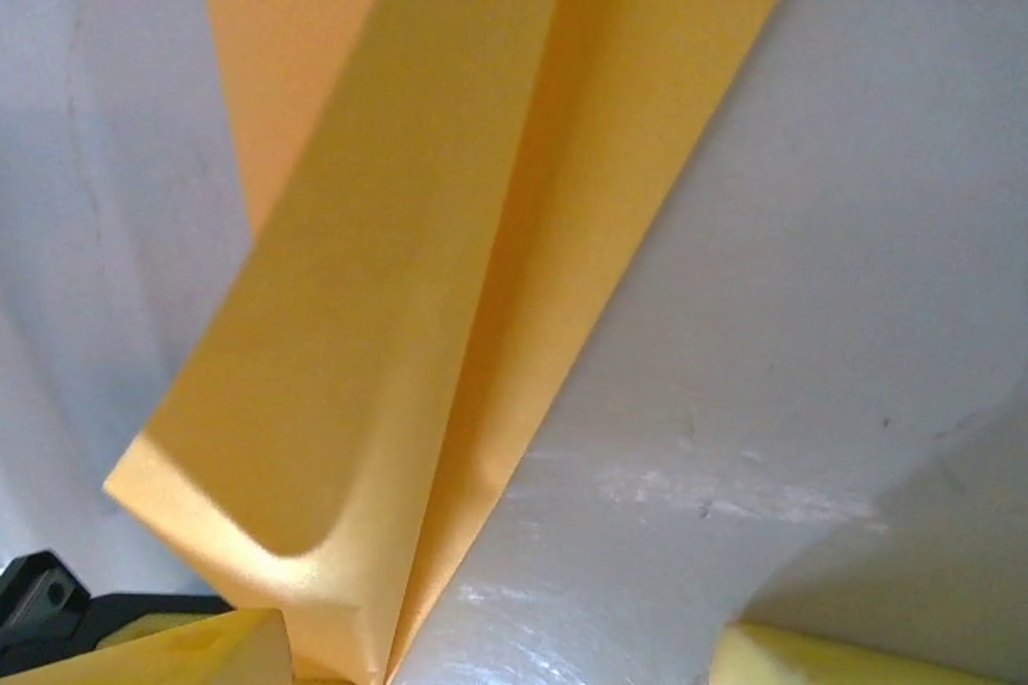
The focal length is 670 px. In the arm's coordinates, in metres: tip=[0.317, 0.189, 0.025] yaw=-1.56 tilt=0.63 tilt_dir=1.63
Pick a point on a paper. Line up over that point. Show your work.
Paper: pixel (492, 164)
Where the gripper would land: (568, 584)
Error right in the image ≈ -0.010 m
Error up in the image ≈ 0.063 m
Image right, in the arm's axes = (cos(yaw), sin(yaw)) = (cos(-1.56), sin(-1.56)) = (0.011, -1.000)
Image up, in the arm's axes = (-sin(yaw), cos(yaw)) = (1.000, 0.011)
Move = error right × image right + error up × image up = -0.010 × (0.011, -1.000) + 0.063 × (1.000, 0.011) = (0.063, 0.011) m
Target = tip + move = (0.317, 0.189) + (0.063, 0.011) = (0.380, 0.200) m
Length of the move = √(0.063² + 0.011²) = 0.064 m
Already lined up (within 0.02 m)? 0.064 ≥ 0.02, so no
